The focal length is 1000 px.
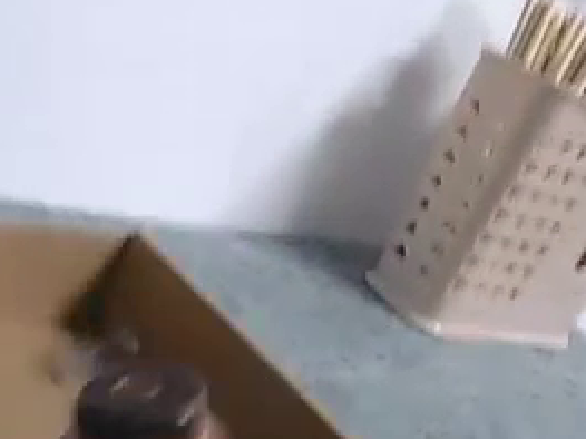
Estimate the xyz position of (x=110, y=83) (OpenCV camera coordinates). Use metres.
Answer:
(-0.096, -0.072, 0.534)

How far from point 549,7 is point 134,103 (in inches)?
9.52

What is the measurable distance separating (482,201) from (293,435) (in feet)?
0.921

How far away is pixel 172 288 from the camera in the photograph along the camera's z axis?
0.404m

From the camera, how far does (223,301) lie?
0.529m

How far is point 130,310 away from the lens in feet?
1.376

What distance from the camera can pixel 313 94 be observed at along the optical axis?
62.1 centimetres

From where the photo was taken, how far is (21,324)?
40.9 cm

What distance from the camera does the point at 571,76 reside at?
624 millimetres

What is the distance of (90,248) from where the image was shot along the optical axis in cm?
41.5

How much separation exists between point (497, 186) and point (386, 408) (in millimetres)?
160

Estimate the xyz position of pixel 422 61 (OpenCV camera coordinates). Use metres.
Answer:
(0.079, -0.097, 0.660)

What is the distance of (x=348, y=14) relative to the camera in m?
0.605

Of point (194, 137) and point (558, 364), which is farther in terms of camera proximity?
point (558, 364)

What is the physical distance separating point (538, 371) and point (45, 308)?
335 mm

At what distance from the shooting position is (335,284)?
0.624 metres

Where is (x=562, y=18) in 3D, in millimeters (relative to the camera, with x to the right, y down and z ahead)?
(150, -111, 613)

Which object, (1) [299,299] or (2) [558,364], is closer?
(1) [299,299]

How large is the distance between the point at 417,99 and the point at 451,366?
0.611ft

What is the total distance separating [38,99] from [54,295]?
13.9cm
